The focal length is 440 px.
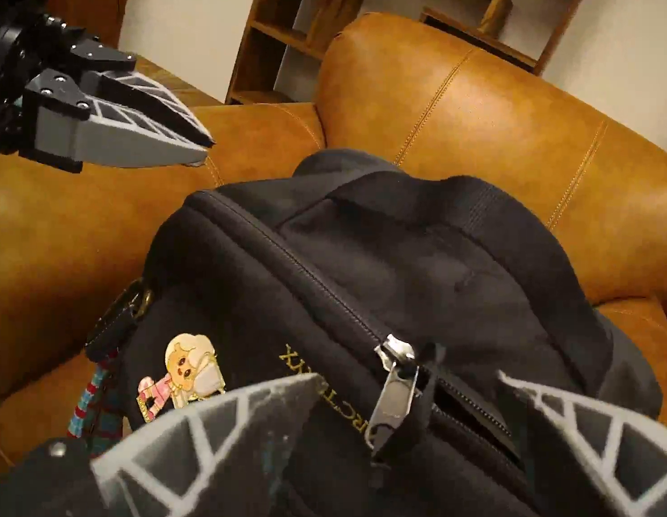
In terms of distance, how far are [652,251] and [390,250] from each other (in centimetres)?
72.0

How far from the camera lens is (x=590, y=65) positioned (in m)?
1.450

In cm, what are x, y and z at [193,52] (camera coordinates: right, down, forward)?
(-71.0, -102.3, 218.4)

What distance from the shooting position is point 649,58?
1341 mm

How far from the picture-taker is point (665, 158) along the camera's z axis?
697mm

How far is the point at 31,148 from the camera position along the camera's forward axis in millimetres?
227

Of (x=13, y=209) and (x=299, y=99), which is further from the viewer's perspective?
(x=299, y=99)

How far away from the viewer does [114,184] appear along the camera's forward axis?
0.499 m

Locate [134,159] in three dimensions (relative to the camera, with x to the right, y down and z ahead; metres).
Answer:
(-0.107, -0.052, 0.239)

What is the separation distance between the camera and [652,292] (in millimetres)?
727

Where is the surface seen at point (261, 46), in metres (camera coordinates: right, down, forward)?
(-0.317, -0.900, 1.861)

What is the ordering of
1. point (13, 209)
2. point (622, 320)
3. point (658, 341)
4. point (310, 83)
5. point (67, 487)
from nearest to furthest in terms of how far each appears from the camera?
point (67, 487) → point (13, 209) → point (658, 341) → point (622, 320) → point (310, 83)

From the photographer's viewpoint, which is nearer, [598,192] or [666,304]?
[598,192]

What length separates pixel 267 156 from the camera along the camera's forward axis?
72.4cm

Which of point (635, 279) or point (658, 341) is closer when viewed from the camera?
point (658, 341)

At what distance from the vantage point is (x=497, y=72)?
76.2 cm

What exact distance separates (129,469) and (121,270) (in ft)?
1.544

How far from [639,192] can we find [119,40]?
102.80 inches

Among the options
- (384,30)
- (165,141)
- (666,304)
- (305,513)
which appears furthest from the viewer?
(666,304)

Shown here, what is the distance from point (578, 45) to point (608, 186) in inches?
43.80

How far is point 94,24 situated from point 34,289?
2311 millimetres

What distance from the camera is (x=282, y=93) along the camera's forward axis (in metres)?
2.095

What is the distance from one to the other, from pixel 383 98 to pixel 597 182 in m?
0.409
